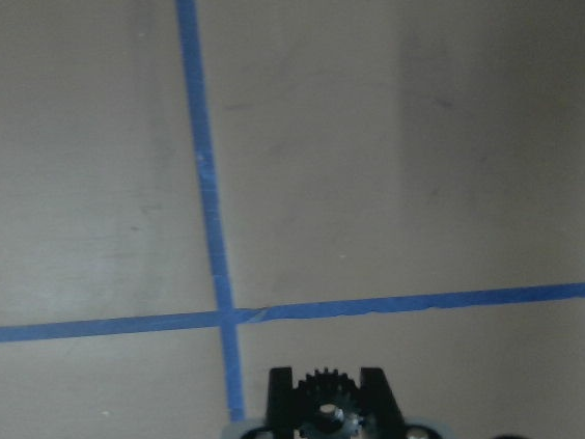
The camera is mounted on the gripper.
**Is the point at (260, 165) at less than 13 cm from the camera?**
No.

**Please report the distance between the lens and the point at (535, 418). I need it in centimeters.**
31.2

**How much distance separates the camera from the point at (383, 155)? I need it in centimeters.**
26.3

